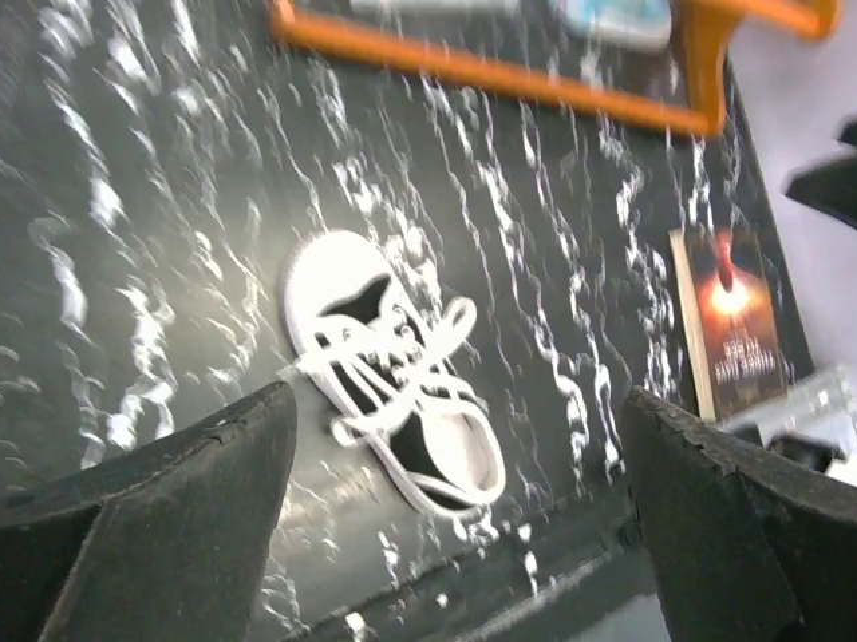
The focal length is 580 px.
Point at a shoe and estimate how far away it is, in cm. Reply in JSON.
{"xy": [371, 351], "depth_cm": 43.3}
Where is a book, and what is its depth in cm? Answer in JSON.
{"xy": [723, 284], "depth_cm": 67.4}
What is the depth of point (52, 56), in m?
0.40
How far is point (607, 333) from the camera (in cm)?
59.8
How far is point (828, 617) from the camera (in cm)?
6.4
